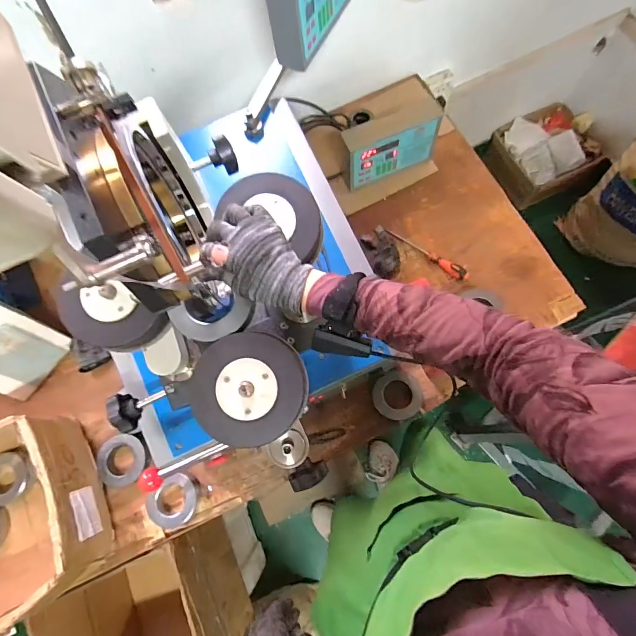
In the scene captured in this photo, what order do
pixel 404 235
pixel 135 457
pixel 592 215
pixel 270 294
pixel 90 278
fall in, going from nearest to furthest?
pixel 90 278 < pixel 270 294 < pixel 135 457 < pixel 404 235 < pixel 592 215

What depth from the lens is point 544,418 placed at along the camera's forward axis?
0.27 meters

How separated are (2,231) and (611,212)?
1.64 meters

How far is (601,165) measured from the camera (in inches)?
59.04

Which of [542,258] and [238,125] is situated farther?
[542,258]

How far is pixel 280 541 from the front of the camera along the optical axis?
1278 mm

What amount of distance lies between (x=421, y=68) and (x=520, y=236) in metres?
0.59

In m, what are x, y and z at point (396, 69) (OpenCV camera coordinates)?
(0.220, -0.700, 1.048)

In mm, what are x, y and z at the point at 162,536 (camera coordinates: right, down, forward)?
(-327, 459, 780)

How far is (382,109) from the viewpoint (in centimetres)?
99.0

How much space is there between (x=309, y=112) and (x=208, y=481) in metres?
0.96

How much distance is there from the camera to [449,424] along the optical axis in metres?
1.38

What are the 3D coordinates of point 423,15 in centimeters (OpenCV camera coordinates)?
(25.9, -74.1, 91.2)

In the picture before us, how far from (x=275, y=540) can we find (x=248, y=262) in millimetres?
1206

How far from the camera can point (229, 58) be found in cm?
79.1

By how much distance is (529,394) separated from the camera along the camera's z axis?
28.3 cm

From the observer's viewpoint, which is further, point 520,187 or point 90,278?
point 520,187

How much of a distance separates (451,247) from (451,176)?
21.7 cm

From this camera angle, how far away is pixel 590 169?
59.13 inches

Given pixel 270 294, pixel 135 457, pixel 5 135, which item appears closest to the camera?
pixel 5 135

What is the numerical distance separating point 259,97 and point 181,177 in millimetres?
260

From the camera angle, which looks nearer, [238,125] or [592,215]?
[238,125]

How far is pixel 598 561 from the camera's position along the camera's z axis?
23.8 cm
